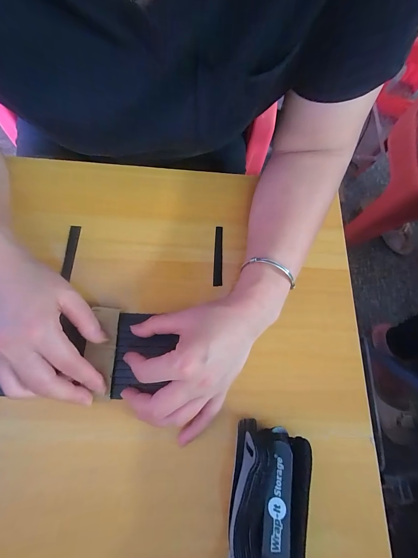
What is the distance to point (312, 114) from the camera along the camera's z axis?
0.797 ft

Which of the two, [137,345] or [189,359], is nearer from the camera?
[189,359]

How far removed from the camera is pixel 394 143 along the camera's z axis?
70.7 cm

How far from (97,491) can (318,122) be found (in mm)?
446

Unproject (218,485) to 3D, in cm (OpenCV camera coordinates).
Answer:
(1.0, 22.0, 27.3)

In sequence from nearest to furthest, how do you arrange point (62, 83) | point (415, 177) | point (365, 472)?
1. point (62, 83)
2. point (365, 472)
3. point (415, 177)

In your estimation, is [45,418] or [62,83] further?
[45,418]

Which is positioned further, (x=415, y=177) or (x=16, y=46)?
(x=415, y=177)

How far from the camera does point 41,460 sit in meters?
0.284

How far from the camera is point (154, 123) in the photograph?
0.231m

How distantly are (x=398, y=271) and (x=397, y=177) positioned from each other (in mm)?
316

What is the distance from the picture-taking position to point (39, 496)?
26.8cm

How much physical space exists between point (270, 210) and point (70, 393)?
25.4 centimetres

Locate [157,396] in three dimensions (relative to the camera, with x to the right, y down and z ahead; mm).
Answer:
(-42, 96, 210)

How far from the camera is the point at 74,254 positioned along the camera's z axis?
0.279m

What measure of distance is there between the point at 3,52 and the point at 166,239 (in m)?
0.189

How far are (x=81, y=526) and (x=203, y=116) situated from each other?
0.414 meters

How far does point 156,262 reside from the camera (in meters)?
0.292

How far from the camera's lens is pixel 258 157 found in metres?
0.459

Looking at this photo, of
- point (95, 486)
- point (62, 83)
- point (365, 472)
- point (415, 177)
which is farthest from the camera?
point (415, 177)

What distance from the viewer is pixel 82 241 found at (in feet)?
0.938

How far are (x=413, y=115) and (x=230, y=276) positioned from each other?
2.577 feet

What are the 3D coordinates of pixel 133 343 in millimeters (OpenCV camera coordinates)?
(-72, 62, 245)
